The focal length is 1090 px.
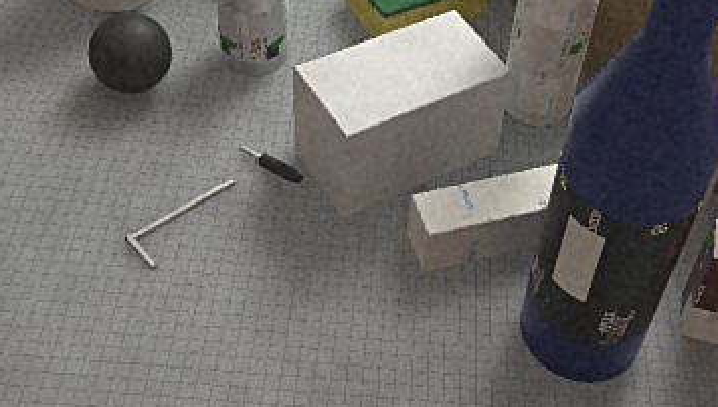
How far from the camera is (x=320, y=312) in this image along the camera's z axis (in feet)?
2.219

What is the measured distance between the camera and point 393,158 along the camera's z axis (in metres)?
0.703

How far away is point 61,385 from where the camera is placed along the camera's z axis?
641mm

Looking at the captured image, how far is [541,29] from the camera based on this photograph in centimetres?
70.7

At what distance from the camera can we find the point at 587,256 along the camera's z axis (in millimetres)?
567

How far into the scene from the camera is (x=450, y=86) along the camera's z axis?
691 millimetres

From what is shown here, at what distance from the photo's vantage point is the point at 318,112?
688 mm

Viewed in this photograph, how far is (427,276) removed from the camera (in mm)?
696
